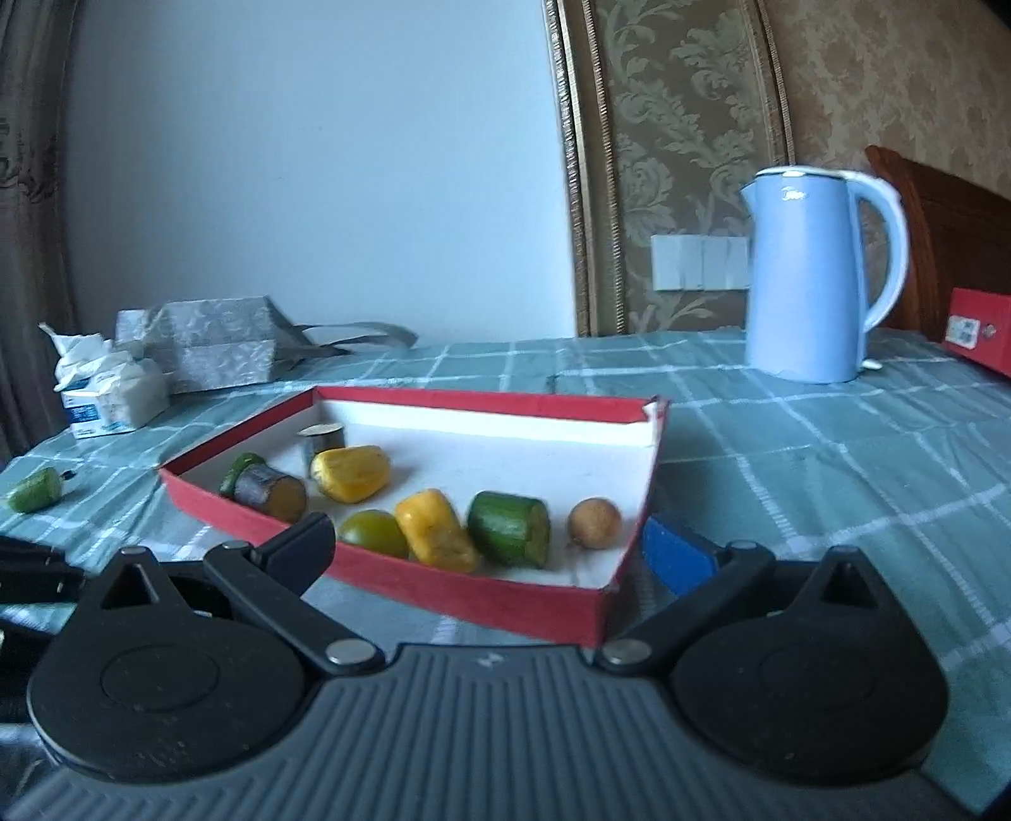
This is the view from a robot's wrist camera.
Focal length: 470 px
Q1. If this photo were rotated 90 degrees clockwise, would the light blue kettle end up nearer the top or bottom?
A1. bottom

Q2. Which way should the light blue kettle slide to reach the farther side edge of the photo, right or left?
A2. left

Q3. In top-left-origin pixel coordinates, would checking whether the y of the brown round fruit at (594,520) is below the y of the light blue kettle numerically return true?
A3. no

